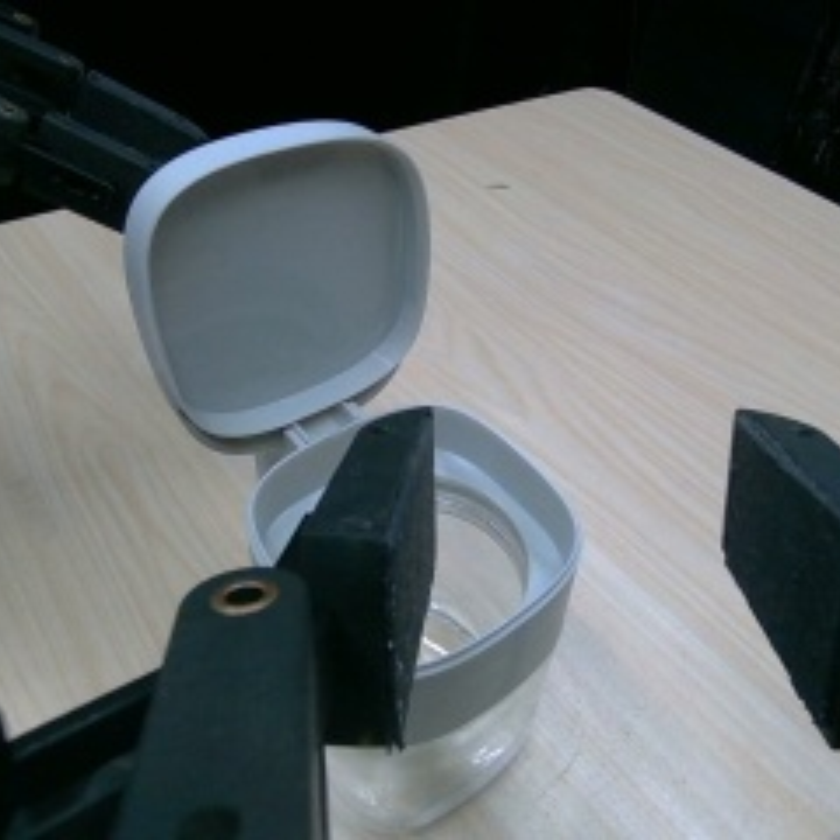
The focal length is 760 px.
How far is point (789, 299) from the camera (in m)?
0.473
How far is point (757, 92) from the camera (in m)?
1.497
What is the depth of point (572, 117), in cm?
63.8
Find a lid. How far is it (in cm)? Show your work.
Pixel: (278, 229)
Opposite edges: (139, 324), (425, 220)
Size in the image = sqrt((425 - 139)^2 + (324 - 220)^2) = 304 px
Actual size ≈ 7.5 cm
Depth = focal length * actual size / size in the image = 760 * 7.5 / 304 = 18.8 cm
